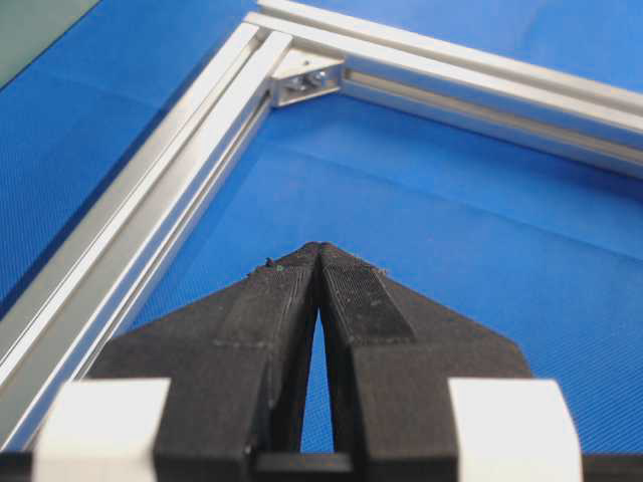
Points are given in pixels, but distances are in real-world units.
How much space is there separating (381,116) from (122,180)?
0.136m

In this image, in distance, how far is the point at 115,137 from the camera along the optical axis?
31.0 centimetres

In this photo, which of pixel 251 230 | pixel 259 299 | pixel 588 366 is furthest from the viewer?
pixel 251 230

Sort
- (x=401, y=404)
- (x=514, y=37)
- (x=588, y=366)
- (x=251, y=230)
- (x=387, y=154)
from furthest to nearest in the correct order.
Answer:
(x=514, y=37)
(x=387, y=154)
(x=251, y=230)
(x=588, y=366)
(x=401, y=404)

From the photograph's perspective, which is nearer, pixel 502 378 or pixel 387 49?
pixel 502 378

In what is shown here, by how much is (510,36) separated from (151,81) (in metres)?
0.210

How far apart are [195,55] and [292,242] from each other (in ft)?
0.462

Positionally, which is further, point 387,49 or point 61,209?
point 387,49

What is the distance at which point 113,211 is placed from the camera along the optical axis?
0.833ft

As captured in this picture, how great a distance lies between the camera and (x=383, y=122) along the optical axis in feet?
1.065

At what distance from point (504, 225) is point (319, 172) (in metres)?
0.087

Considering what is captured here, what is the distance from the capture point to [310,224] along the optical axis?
281 millimetres

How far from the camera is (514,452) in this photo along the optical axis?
0.062 m

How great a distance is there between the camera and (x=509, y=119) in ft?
1.014

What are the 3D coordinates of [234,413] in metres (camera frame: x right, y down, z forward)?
(-0.008, 0.018, 0.066)

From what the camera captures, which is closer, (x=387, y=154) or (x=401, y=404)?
(x=401, y=404)

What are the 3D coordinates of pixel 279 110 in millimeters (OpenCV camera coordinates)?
(-15, -64, 326)

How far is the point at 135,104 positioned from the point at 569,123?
0.695 ft

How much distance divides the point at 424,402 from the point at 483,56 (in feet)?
0.898

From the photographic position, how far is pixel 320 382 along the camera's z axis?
0.766 feet

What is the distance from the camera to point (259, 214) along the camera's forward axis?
28.3 cm

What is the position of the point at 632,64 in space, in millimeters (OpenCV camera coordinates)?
(185, -99, 365)

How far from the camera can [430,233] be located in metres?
0.280
